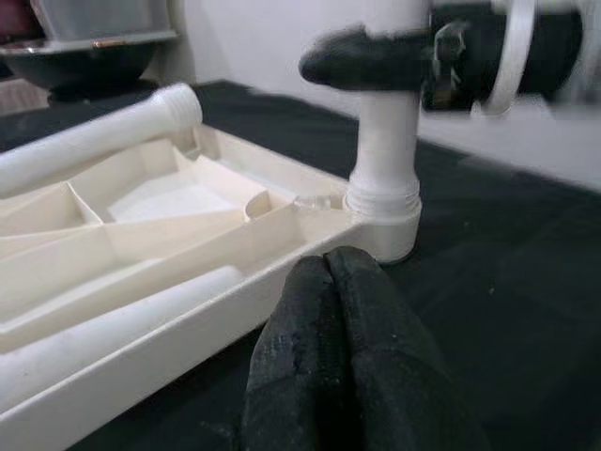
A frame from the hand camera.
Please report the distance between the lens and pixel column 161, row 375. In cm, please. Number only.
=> 19.3
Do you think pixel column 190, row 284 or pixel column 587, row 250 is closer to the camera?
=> pixel column 190, row 284
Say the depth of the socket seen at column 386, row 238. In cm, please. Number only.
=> 27.1
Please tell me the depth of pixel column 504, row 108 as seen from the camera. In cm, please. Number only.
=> 20.0
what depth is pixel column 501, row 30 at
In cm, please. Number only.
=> 18.5
